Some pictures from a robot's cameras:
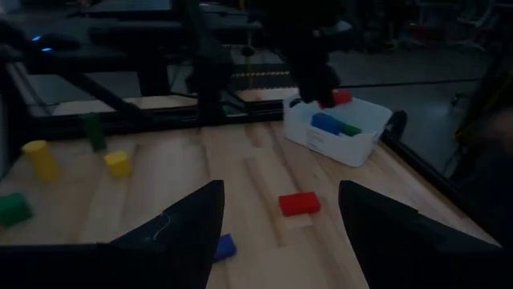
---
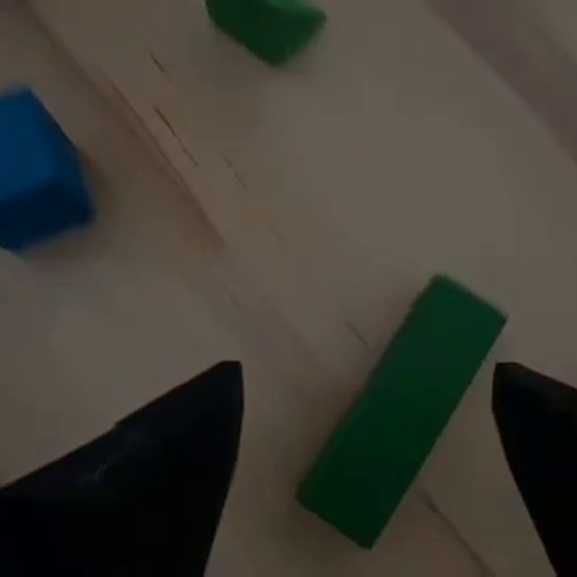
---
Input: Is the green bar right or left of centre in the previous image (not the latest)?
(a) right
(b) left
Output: (b)
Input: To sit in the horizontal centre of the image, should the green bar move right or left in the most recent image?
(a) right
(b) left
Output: (b)
